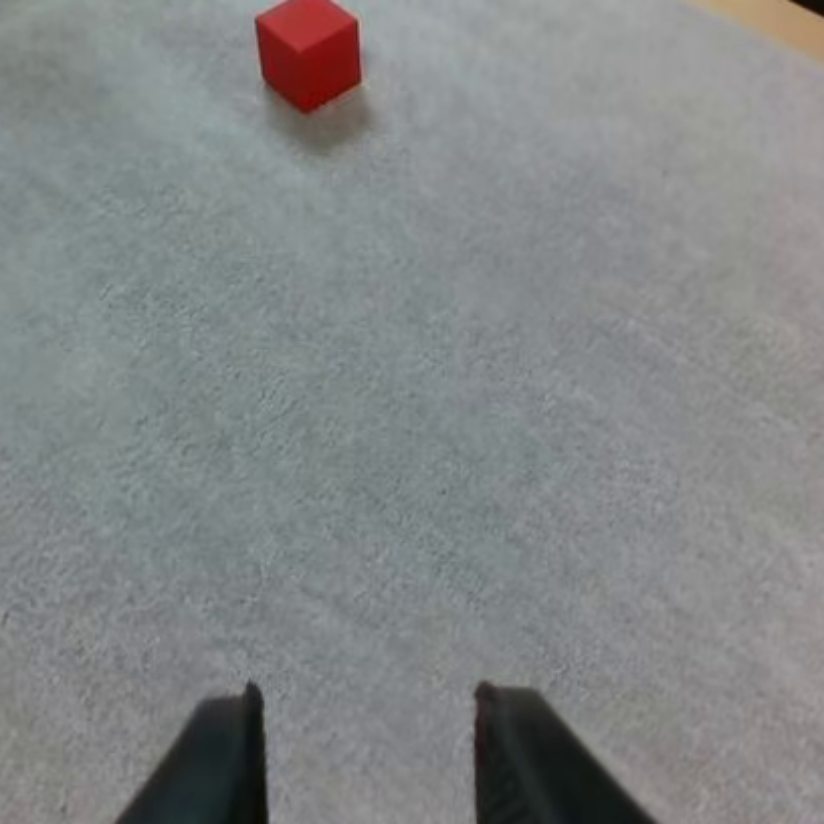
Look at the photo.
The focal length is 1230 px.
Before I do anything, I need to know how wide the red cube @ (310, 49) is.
I'd say 2.4 inches.
